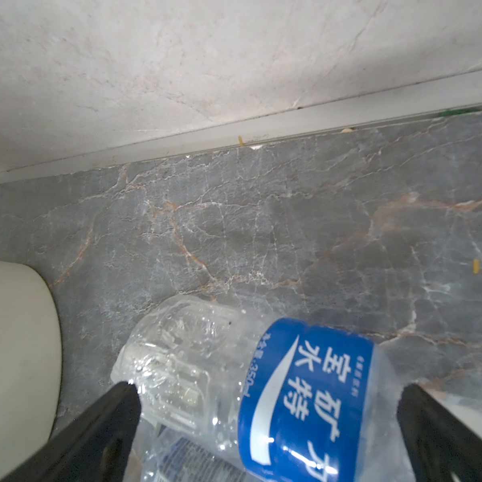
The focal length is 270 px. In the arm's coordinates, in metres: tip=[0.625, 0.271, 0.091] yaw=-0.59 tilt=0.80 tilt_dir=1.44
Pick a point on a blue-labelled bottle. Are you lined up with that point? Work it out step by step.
Blue-labelled bottle: at (300, 388)
Spot straight below the gripper: (275, 388)
Error right in the image ≈ 0.009 m
Error up in the image ≈ 0.000 m
Image right, in the arm's axes = (cos(yaw), sin(yaw)) = (cos(-0.59), sin(-0.59)) = (0.831, -0.556)
Image up, in the arm's axes = (-sin(yaw), cos(yaw)) = (0.556, 0.831)
Move = error right × image right + error up × image up = 0.009 × (0.831, -0.556) + 0.000 × (0.556, 0.831) = (0.007, -0.005) m
New position = tip + move = (0.625, 0.271) + (0.007, -0.005) = (0.632, 0.266) m
Length of the move = √(0.007² + (-0.005)²) = 0.009 m
Lined up (within 0.02 m)? 0.009 < 0.02, so yes
